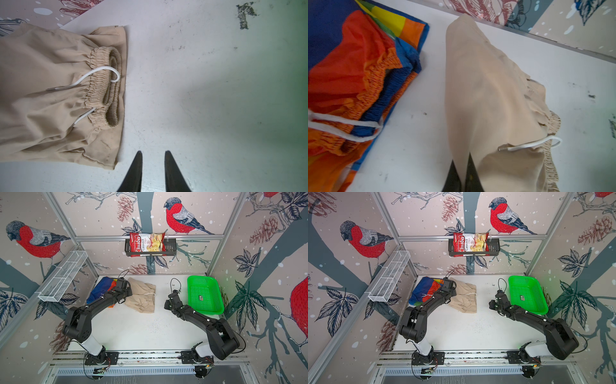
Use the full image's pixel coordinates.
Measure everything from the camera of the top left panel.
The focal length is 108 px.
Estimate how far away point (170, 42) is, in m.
0.216
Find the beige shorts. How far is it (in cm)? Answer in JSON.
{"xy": [49, 83], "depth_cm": 22.8}
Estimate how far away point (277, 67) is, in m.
0.143
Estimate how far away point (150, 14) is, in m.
0.255
